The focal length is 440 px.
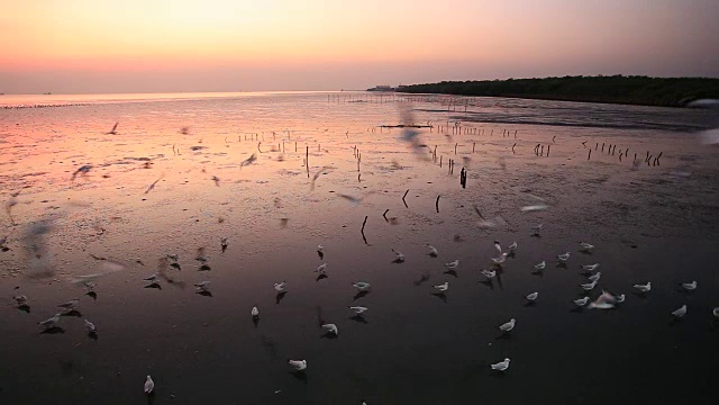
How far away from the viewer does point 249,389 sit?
4.48m

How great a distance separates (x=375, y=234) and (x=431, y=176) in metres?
6.31

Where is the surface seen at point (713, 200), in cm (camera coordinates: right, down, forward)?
(920, -4, 1139)

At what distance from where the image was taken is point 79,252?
26.0 ft

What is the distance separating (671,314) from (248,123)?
3328cm

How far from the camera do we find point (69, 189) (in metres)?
12.7

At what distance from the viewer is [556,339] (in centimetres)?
538

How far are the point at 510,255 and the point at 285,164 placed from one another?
10775 millimetres

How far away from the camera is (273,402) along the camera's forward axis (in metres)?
4.34

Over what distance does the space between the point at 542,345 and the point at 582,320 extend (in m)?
0.96

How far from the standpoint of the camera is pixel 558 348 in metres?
5.20

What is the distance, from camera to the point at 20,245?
8164 millimetres

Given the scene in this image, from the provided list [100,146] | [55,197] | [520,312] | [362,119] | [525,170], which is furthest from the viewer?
[362,119]

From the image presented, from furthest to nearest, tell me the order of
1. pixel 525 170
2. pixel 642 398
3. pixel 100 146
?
pixel 100 146 → pixel 525 170 → pixel 642 398

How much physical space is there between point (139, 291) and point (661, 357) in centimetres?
686

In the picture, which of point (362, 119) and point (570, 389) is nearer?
point (570, 389)

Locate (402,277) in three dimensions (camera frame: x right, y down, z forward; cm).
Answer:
(70, 121, 708)

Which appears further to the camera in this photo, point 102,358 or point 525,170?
point 525,170

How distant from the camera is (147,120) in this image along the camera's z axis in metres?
36.8

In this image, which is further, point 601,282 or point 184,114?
point 184,114

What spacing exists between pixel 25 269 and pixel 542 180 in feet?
43.9

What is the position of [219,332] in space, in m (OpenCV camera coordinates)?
(-1.74, 1.62, 5.48)

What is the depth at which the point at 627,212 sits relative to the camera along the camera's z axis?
34.2 feet
